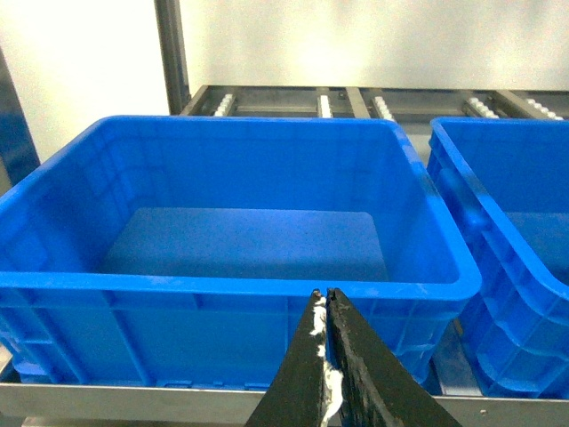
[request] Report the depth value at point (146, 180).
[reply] It's about 55.2 centimetres away.
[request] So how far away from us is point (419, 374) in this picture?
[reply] Close to 33.3 centimetres.
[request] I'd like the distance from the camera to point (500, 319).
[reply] Its depth is about 32.2 centimetres.
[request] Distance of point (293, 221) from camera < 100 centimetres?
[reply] yep
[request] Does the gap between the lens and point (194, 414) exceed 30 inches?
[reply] nope
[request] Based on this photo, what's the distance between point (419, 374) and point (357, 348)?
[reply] Roughly 30.0 centimetres.
